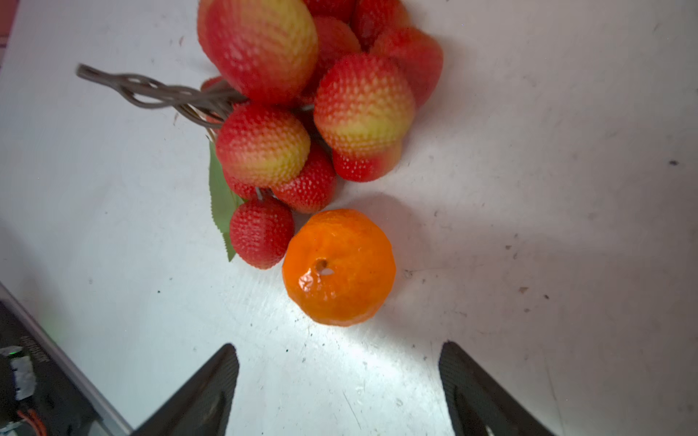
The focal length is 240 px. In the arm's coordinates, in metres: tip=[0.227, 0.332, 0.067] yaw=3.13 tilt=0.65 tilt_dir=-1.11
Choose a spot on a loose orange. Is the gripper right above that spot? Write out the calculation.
Loose orange: at (338, 268)
Spot straight below the gripper: (365, 316)
Error right in the image ≈ -0.002 m
Error up in the image ≈ 0.030 m
Image right, in the arm's axes = (cos(yaw), sin(yaw)) = (cos(3.13), sin(3.13)) = (-1.000, 0.012)
Image up, in the arm's axes = (-sin(yaw), cos(yaw)) = (-0.012, -1.000)
Move = error right · image right + error up · image up = -0.002 · (-1.000, 0.012) + 0.030 · (-0.012, -1.000) = (0.002, -0.030) m
New position = tip + move = (0.227, 0.332) + (0.002, -0.030) = (0.229, 0.302) m
Distance to move = √(0.002² + (-0.030)²) = 0.030 m
Lined up (within 0.02 m)? 0.030 ≥ 0.02, so no
